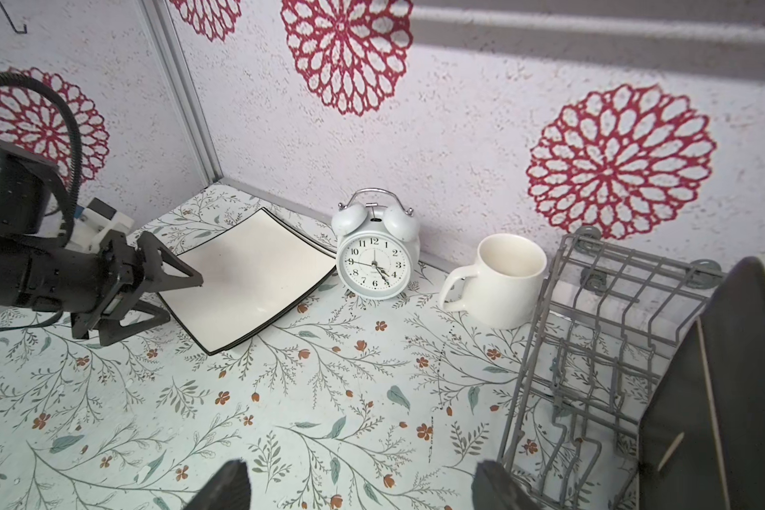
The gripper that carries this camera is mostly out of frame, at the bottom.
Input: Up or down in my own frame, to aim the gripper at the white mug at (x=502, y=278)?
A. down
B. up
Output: A. down
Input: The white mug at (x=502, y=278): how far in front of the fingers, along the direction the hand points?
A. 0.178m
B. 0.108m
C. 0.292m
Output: C. 0.292m
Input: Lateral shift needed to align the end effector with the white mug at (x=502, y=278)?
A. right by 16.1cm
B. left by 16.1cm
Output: A. right by 16.1cm
